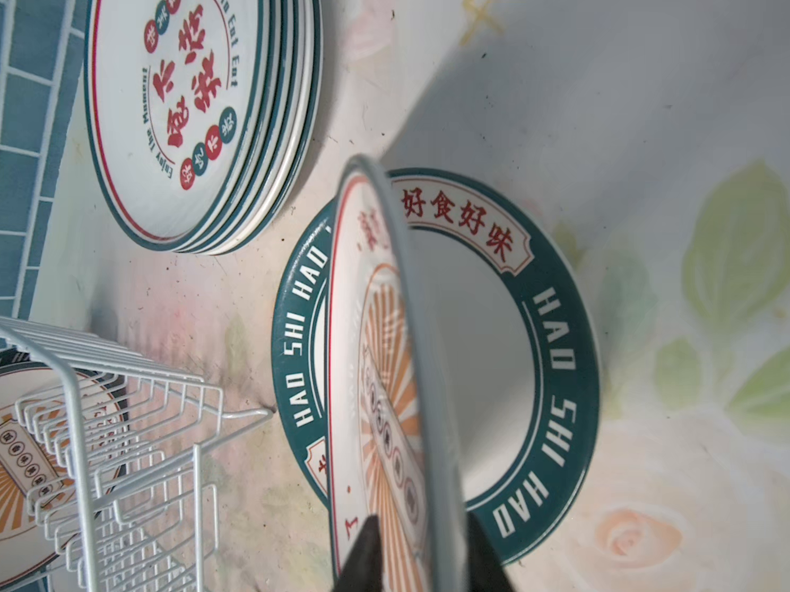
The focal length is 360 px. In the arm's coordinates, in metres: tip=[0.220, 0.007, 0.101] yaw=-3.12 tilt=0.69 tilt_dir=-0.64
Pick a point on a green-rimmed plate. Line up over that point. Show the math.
Green-rimmed plate: pixel (559, 347)
Going straight down, the gripper lands at: (412, 533)
Error right in the picture ≈ 0.023 m
Error up in the picture ≈ 0.040 m
Picture right, in the arm's axes = (cos(yaw), sin(yaw)) = (cos(-3.12), sin(-3.12)) = (-1.000, -0.022)
Picture up, in the arm's axes = (-sin(yaw), cos(yaw)) = (0.022, -1.000)
Move = error right × picture right + error up × picture up = 0.023 × (-1.000, -0.022) + 0.040 × (0.022, -1.000) = (-0.022, -0.041) m
Goal = tip + move = (0.220, 0.007) + (-0.022, -0.041) = (0.198, -0.034) m
Length of the move = √((-0.022)² + (-0.041)²) = 0.047 m
Already lined up (within 0.02 m)? 0.047 ≥ 0.02, so no
